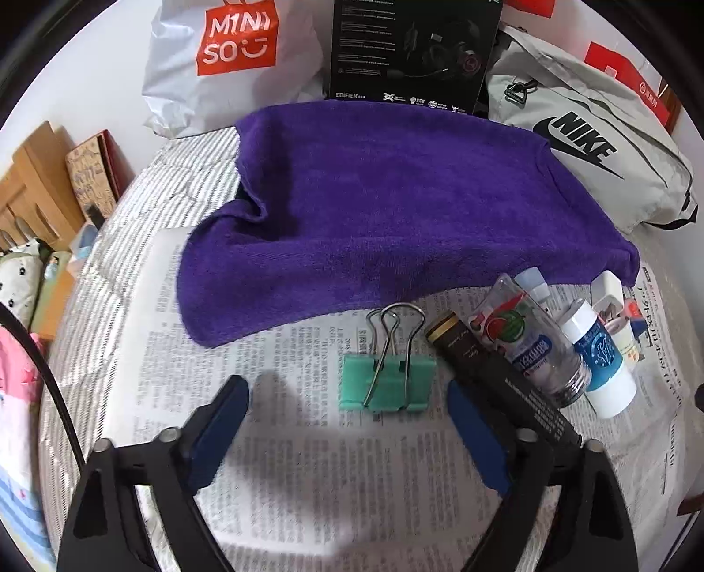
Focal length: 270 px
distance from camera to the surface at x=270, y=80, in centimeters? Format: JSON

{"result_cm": 22.9}

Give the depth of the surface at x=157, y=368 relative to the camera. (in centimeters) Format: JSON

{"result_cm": 11.7}

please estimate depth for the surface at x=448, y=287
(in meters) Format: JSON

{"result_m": 0.152}

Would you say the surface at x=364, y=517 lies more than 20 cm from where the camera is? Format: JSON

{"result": false}

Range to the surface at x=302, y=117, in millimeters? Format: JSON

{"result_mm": 229}

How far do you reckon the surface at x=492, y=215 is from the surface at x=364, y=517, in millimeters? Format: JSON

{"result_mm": 221}

